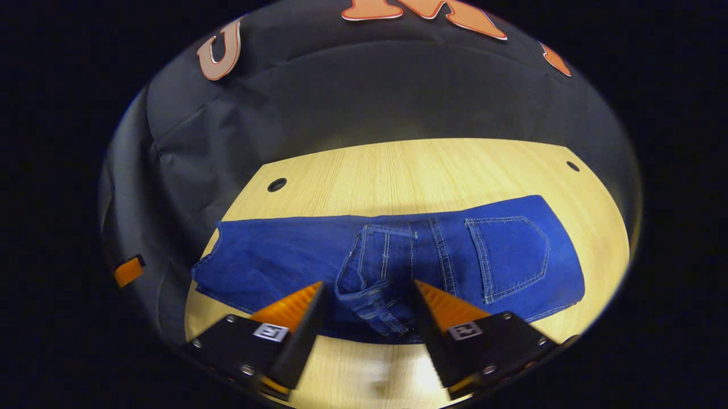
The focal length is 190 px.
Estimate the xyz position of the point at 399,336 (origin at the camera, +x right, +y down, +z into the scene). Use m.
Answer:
(0.030, 0.125, 0.119)

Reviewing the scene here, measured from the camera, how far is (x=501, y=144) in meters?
0.370

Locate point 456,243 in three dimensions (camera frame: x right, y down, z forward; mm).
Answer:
(96, 42, 172)

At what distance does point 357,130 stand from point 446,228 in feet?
1.199

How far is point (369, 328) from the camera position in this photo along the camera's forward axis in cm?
13.2

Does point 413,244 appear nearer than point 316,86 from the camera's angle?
Yes

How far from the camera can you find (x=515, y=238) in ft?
0.506

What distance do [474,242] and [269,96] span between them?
1.747 ft

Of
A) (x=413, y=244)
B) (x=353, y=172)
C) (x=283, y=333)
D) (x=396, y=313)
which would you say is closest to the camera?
(x=283, y=333)

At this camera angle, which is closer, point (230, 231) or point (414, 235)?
point (414, 235)

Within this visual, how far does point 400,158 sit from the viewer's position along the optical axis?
0.402 meters

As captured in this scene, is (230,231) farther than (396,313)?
Yes

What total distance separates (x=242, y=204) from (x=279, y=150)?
21.3cm

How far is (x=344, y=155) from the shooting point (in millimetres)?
462

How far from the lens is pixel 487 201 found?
0.850ft

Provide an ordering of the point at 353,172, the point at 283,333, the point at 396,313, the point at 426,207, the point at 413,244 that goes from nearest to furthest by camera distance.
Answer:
1. the point at 283,333
2. the point at 396,313
3. the point at 413,244
4. the point at 426,207
5. the point at 353,172

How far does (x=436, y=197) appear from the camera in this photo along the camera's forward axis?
29.2 cm

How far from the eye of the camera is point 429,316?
85 millimetres

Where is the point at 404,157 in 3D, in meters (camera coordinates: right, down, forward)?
(0.092, -0.135, 0.400)

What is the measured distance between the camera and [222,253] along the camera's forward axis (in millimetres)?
270

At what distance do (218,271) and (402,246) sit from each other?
12.63 inches

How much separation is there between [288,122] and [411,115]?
315mm

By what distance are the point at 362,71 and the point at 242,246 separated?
0.462 meters
